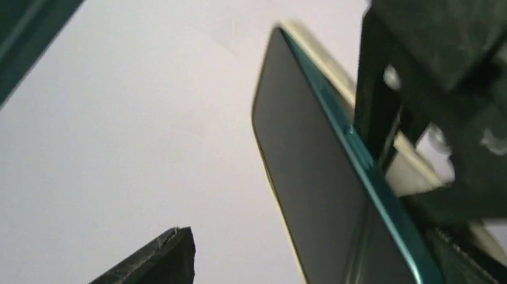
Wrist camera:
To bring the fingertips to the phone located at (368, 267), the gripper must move 0.7 in right, 0.4 in down and 0.0 in forward.
